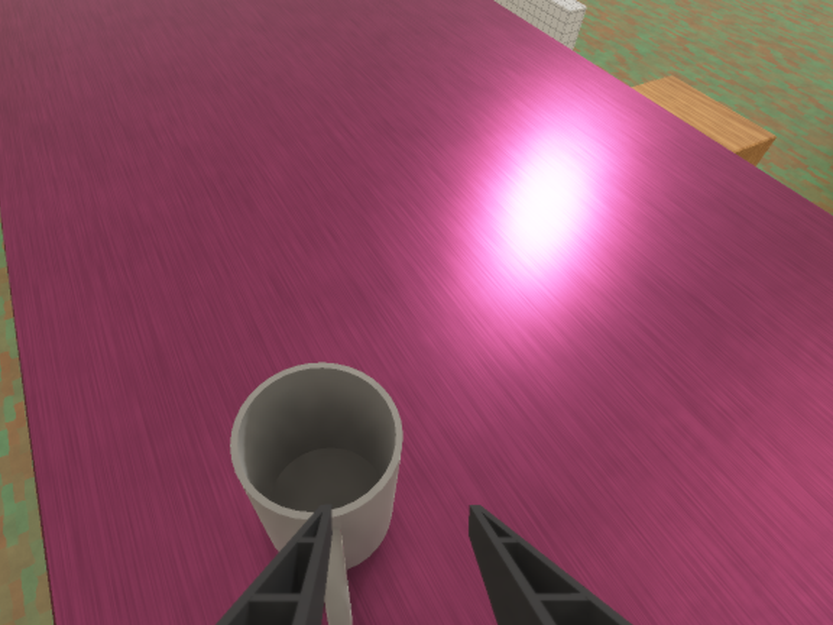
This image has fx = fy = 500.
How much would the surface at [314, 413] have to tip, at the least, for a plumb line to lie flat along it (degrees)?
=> 0°.
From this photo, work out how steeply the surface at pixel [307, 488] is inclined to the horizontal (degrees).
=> 0°.
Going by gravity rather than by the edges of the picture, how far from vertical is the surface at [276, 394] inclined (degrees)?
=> 0°.
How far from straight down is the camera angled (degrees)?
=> 40°.
